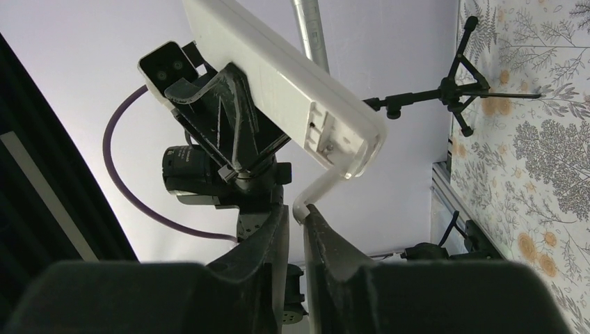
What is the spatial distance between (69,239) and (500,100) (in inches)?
93.90

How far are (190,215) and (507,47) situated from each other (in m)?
0.821

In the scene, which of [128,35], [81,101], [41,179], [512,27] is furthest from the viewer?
[41,179]

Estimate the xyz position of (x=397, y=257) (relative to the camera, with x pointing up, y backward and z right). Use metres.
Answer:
(-0.261, -0.897, 0.298)

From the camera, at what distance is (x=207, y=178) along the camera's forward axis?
0.318 meters

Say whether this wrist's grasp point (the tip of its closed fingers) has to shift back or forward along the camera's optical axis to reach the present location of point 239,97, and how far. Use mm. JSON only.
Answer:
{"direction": "forward", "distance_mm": 26}

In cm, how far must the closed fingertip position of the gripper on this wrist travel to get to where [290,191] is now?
67.7

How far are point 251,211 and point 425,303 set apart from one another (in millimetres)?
324

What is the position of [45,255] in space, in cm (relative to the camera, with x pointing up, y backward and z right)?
(-51.8, -180.6, -153.1)

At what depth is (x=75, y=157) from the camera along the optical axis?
77.92 inches

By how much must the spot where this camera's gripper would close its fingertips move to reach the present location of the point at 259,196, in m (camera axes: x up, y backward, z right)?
(-0.012, -0.199, -0.043)

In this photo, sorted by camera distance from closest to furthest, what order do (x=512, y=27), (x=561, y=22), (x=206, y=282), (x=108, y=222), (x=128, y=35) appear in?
(x=206, y=282) < (x=561, y=22) < (x=512, y=27) < (x=128, y=35) < (x=108, y=222)

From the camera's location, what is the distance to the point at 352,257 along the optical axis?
0.255ft

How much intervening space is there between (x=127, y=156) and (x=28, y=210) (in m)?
1.535

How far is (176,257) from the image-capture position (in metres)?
0.972

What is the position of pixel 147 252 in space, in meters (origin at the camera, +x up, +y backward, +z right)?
(-0.267, -0.969, -0.488)

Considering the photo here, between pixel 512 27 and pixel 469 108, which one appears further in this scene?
pixel 469 108

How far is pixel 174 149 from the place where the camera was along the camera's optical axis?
1.073 feet

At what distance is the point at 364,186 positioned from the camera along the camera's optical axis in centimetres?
81.2

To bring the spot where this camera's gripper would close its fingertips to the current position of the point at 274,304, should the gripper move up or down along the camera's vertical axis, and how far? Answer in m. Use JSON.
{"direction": "down", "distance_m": 0.020}

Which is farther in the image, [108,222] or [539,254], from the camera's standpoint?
[108,222]

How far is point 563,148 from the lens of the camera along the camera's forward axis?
328mm

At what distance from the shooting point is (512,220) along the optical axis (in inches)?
17.61

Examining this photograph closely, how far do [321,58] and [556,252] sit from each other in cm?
38.7

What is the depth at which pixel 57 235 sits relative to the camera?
1881 millimetres

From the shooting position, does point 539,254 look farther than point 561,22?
Yes

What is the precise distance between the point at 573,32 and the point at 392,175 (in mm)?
519
